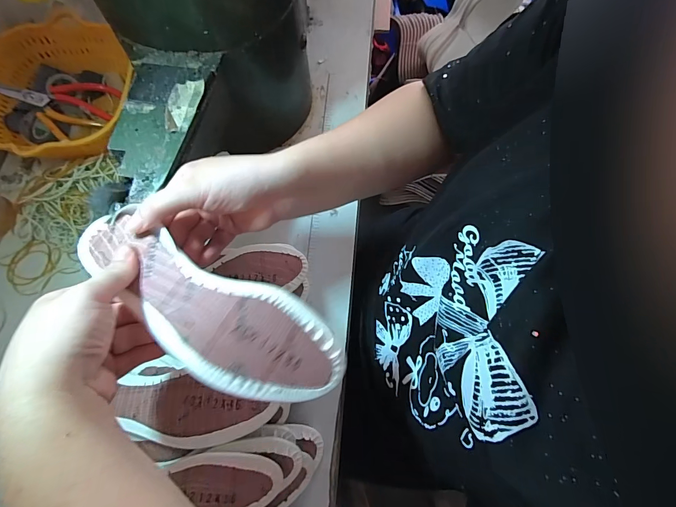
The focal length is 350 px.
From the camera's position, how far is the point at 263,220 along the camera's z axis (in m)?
0.30

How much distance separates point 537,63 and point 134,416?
44.8 centimetres

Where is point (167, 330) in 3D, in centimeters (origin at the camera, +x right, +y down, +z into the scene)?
(-12.0, 5.3, 24.7)

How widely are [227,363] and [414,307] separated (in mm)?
185

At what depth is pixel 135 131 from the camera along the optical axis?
12.22 inches

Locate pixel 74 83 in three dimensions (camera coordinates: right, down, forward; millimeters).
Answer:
(-381, -247, 487)

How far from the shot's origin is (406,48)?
960 mm

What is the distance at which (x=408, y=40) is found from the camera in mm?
963

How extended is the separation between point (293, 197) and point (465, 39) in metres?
0.78

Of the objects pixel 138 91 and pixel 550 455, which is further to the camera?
pixel 138 91

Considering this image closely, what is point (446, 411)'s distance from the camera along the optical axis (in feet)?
0.93

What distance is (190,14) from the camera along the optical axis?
29.6cm

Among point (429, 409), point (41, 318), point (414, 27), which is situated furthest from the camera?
point (414, 27)

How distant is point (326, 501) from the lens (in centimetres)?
39.5

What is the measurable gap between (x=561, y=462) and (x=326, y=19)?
66.3 cm

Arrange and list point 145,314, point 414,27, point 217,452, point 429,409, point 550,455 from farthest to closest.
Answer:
point 414,27, point 217,452, point 429,409, point 145,314, point 550,455

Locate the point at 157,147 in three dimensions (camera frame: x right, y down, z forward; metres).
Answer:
(-0.162, -0.096, 0.306)

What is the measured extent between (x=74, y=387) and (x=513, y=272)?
266mm

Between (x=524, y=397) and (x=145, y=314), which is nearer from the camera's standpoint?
(x=524, y=397)

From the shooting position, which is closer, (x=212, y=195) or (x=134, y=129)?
(x=212, y=195)

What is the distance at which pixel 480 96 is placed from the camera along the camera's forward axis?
0.916 feet

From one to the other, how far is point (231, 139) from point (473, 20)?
67.5cm

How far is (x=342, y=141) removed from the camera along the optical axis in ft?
1.04
